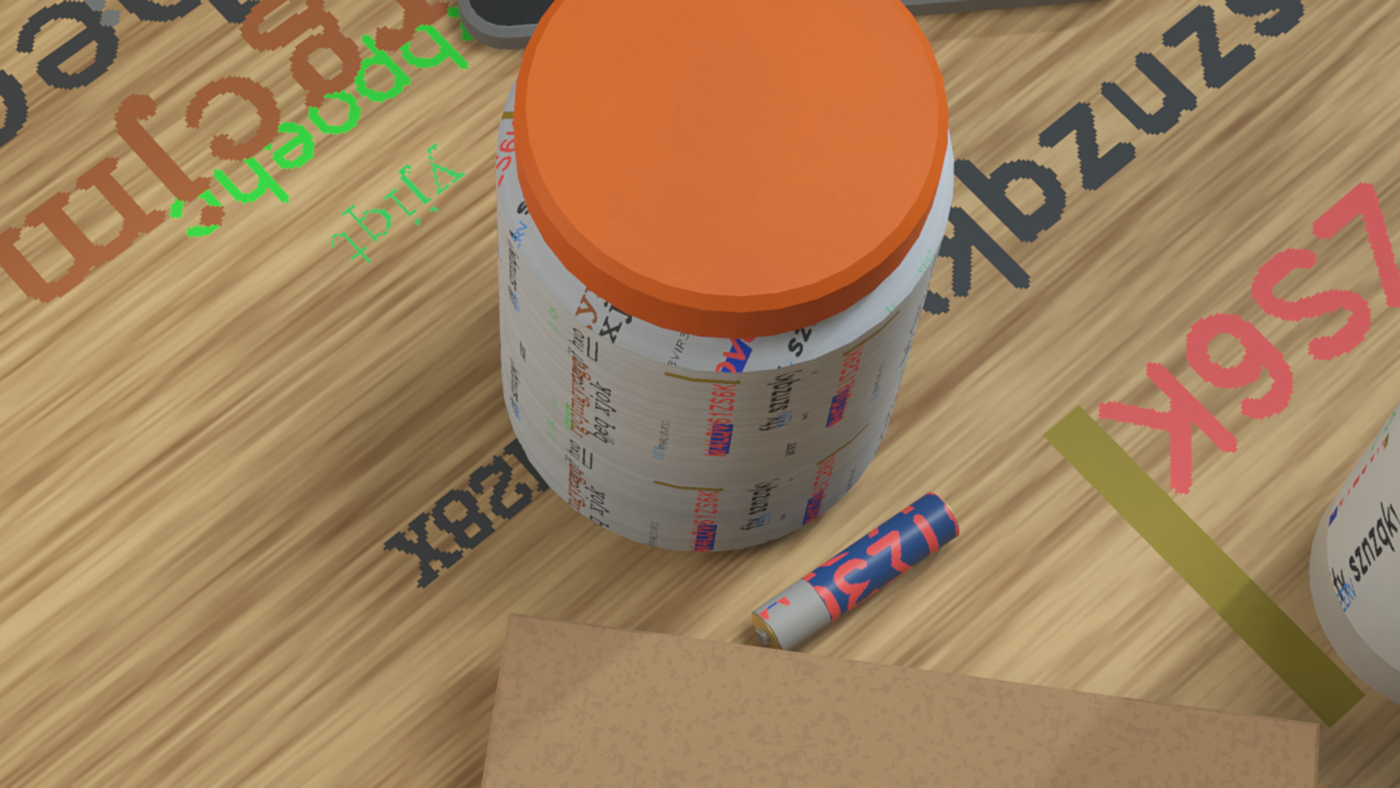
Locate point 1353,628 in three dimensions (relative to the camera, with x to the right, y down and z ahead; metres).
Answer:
(0.126, 0.045, 0.590)

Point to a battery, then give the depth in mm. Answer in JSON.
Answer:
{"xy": [855, 573], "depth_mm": 593}

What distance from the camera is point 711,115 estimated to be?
1.672 ft

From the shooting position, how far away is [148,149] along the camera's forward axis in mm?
632

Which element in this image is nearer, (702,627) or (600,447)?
(600,447)

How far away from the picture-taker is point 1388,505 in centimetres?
55.4

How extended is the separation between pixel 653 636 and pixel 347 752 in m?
0.067

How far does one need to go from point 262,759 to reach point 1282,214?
0.238m

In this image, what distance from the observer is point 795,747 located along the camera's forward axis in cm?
55.8

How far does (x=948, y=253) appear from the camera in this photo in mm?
632

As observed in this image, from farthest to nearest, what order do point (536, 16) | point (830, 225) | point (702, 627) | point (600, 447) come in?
1. point (536, 16)
2. point (702, 627)
3. point (600, 447)
4. point (830, 225)

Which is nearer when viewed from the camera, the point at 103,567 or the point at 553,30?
the point at 553,30

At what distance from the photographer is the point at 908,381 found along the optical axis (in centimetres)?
62.1

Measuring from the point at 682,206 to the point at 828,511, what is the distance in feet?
0.402

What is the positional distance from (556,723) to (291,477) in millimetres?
85

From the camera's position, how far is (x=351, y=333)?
0.619 meters

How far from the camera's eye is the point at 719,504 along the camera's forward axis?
0.574 m

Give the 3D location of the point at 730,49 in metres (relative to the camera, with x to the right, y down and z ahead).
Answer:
(0.005, -0.058, 0.515)
